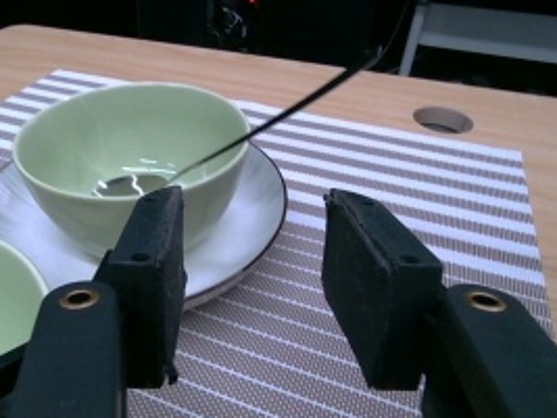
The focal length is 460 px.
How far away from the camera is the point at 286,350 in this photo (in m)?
0.220

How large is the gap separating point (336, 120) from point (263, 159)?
0.137 meters

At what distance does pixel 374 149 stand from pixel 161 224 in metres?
0.307

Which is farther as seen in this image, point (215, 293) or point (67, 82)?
point (67, 82)

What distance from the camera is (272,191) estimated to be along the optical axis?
0.902 feet

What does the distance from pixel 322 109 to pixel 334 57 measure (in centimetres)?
139.0

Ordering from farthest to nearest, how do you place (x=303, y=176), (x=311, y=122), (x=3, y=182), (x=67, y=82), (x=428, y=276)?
(x=67, y=82)
(x=311, y=122)
(x=303, y=176)
(x=3, y=182)
(x=428, y=276)

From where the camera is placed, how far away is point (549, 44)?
163.2 cm

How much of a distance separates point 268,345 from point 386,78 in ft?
1.149

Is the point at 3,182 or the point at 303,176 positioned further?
the point at 303,176

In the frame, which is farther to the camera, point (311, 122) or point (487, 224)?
point (311, 122)

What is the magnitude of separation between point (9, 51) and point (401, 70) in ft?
5.034

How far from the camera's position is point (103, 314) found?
0.062 m

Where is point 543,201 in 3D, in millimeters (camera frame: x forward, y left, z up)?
(333, -178, 5)

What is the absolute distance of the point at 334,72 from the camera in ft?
1.610

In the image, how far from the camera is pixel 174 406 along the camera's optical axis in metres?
0.192

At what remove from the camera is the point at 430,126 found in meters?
0.409

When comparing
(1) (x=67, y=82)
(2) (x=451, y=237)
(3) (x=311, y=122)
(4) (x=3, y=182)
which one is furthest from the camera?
(1) (x=67, y=82)

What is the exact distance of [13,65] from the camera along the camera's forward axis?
1.535 ft

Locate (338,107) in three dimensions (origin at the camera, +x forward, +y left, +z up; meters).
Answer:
(0.427, -0.054, 0.093)

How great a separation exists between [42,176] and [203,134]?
0.095 metres

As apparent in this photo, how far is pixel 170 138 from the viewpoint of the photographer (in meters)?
0.282

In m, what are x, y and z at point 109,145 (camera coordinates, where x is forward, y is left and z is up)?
(0.277, 0.107, 0.040)
